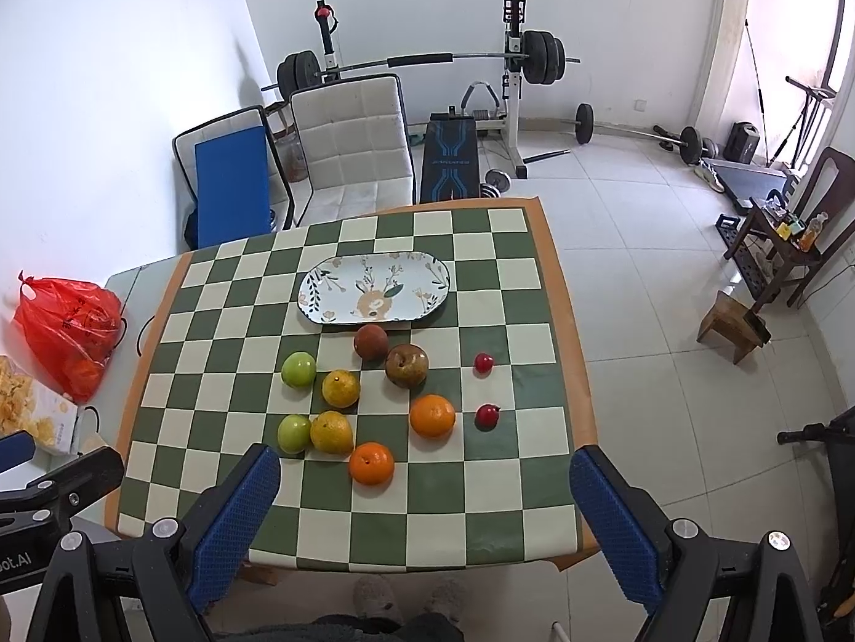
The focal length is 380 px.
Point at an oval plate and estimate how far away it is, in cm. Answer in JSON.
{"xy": [389, 286], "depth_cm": 69.0}
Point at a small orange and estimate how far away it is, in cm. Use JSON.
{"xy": [431, 414], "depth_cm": 52.4}
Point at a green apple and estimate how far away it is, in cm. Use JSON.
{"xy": [294, 428], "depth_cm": 52.7}
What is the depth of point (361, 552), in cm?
46.6
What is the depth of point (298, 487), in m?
0.521
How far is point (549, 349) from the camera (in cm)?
60.2
